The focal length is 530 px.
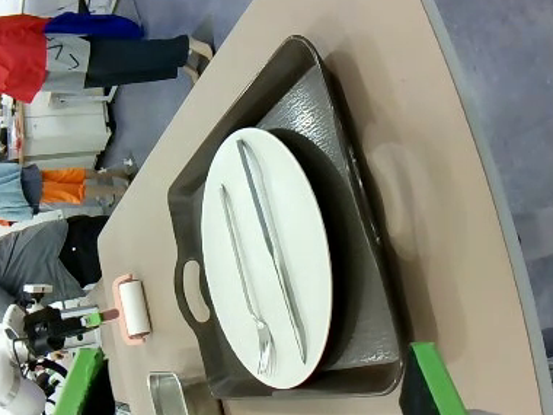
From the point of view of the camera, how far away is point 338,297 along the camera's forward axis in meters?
0.436

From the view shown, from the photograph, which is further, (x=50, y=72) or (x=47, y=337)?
(x=50, y=72)

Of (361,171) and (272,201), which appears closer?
(361,171)

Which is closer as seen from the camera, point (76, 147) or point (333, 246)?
point (333, 246)

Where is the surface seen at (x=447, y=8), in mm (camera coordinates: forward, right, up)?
(1315, 465, 544)

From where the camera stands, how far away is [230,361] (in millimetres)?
644

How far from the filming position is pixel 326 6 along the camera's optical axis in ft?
1.386

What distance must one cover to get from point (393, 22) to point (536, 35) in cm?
94.9

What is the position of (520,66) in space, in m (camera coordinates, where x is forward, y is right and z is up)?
(1.146, 0.586, 0.342)

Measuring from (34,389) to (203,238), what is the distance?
0.618 metres

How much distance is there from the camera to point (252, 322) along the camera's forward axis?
552mm

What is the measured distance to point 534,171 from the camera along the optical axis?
3.767ft

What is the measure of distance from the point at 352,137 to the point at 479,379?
0.206 metres

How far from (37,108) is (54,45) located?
86.53 inches

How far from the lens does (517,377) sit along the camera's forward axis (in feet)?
0.956

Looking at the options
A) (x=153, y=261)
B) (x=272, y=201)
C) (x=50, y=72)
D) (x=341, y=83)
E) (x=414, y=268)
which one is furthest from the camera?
(x=50, y=72)

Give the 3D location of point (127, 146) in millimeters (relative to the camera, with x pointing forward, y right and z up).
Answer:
(4050, -1180, 488)

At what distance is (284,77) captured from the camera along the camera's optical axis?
1.513 ft

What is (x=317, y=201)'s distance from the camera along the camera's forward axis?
0.447 metres

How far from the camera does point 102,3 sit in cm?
376.4

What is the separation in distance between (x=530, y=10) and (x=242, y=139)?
3.113 ft

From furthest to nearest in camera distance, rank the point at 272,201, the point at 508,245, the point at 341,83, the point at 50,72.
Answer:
the point at 50,72
the point at 272,201
the point at 341,83
the point at 508,245

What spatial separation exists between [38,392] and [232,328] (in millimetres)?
661
